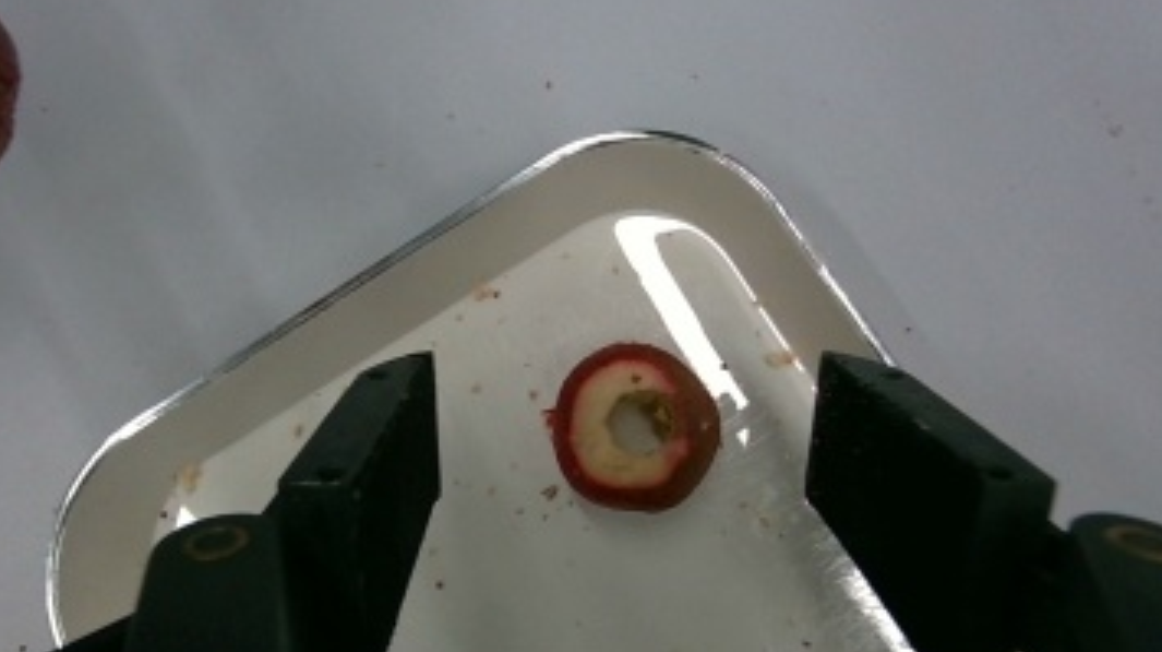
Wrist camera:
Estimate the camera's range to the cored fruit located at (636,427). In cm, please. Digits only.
12
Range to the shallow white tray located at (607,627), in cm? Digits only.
13
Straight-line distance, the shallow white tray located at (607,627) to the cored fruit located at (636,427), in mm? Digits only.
39
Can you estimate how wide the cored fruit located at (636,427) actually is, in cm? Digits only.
3
